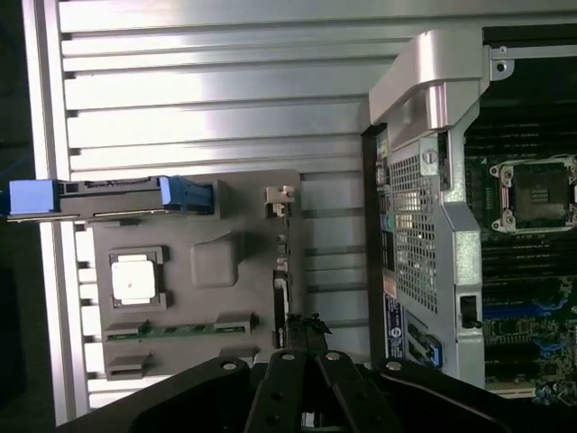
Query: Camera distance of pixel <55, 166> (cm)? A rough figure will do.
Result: 37 cm
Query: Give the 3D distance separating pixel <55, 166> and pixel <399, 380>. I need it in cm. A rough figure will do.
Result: 40 cm
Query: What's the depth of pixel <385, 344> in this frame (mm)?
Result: 368 mm
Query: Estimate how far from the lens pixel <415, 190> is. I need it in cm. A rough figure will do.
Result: 27 cm
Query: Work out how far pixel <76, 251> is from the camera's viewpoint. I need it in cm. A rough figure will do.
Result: 37 cm
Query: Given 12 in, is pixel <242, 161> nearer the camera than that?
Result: no
